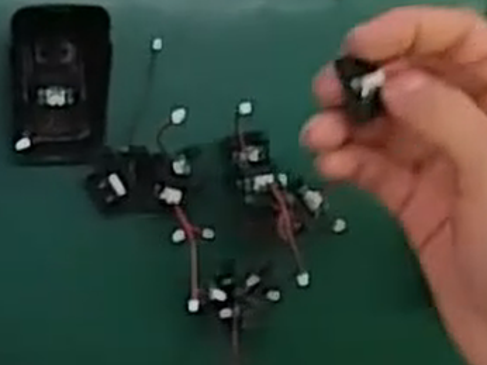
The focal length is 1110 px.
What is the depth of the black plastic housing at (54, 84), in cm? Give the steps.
Opposite edges: (60, 4), (60, 164)
Physical span ≈ 7.2 cm
Span in pixels = 164 − 4 = 160 px
Distance from the camera = focal length × physical span ÷ span in pixels = 1110 × 7.2 ÷ 160 = 50.0 cm
